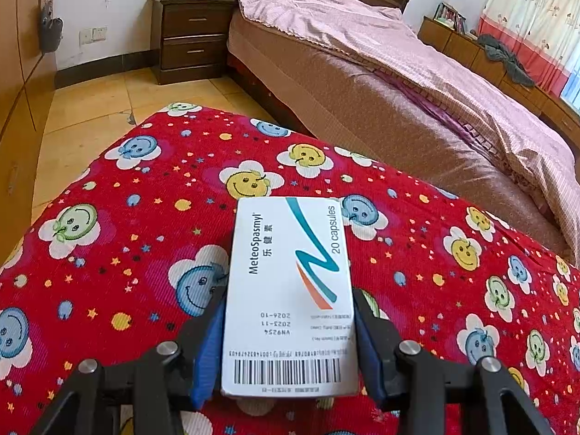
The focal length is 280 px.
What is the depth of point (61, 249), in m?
0.11
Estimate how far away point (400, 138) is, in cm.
76.4
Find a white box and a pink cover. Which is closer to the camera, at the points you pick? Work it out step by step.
White box: pixel (289, 316), depth ≈ 9.9 cm
Pink cover: pixel (360, 34), depth ≈ 99.5 cm
Compare the depths: 9.9 < 99.5
Answer: white box
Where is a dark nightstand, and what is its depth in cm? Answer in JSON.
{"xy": [189, 30], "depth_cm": 117.4}
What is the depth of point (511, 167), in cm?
56.6
